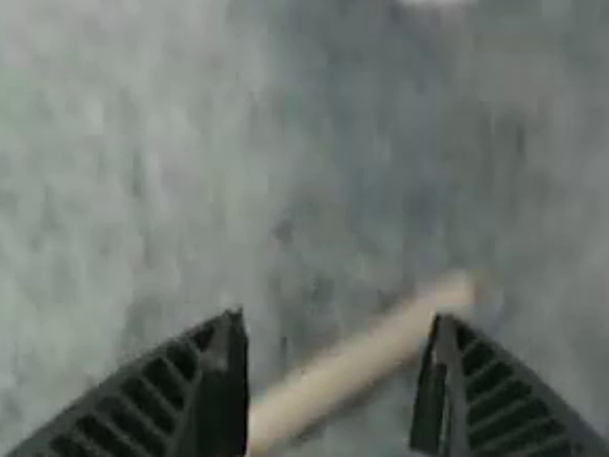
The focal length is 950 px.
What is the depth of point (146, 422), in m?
0.107
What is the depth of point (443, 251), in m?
0.234
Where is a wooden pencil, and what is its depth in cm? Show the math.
Location: (369, 354)
Endpoints: (339, 339), (372, 388)
Size in the image = √((372 − 339)² + (388 − 339)²) = 59 px
Physical size ≈ 1.4 cm
Depth = focal length × physical size / size in the image = 950 × 1.4 / 59 = 22.5 cm
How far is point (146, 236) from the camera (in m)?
0.257
